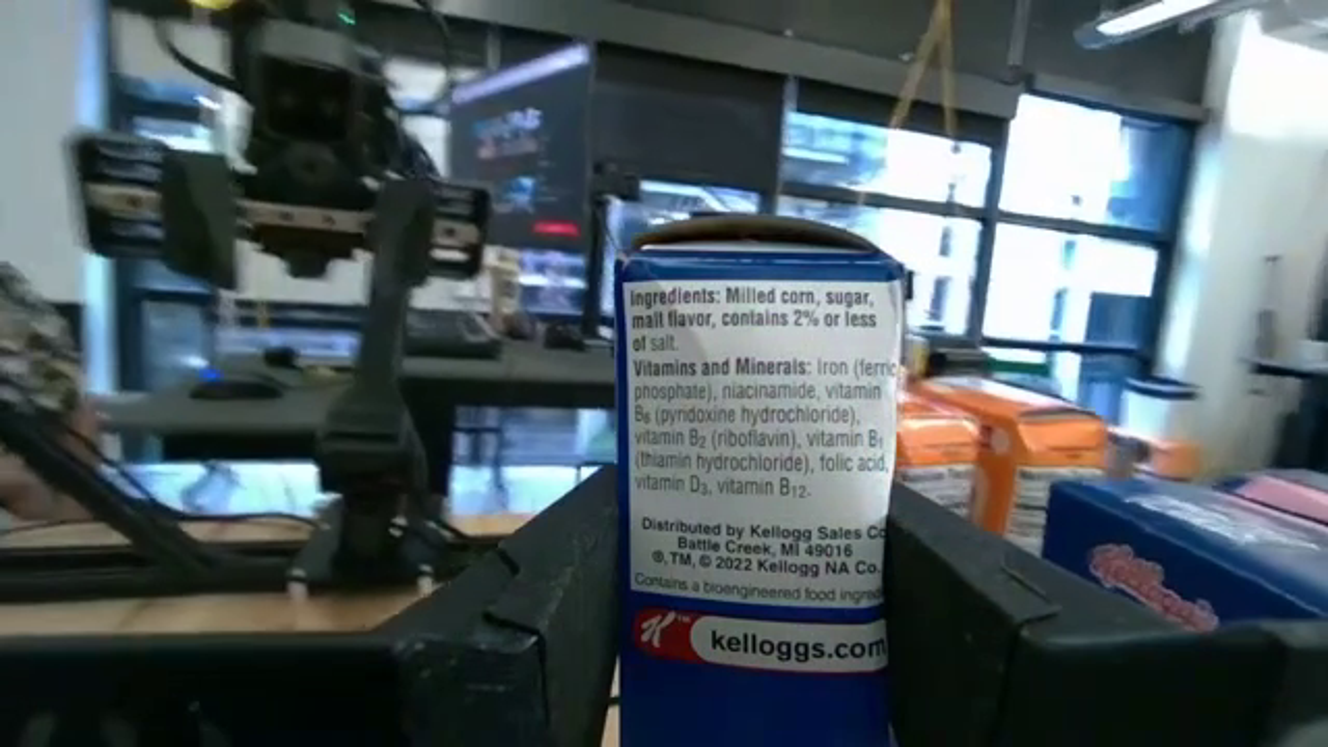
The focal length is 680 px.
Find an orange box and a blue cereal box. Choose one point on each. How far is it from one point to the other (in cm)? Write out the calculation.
Orange box: at (1040, 434), depth ≈ 23.9 cm
Blue cereal box: at (758, 320), depth ≈ 8.5 cm
Difference across the image ≈ 12.3 cm
Depth difference = 23.9 − 8.5 = 15.4 cm
Straight-line distance = √(difference across the image² + depth difference²) = √(12.3² + 15.4²) = 19.7 cm
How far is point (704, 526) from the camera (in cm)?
8.8
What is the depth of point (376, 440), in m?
0.60
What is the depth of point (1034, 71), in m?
3.89
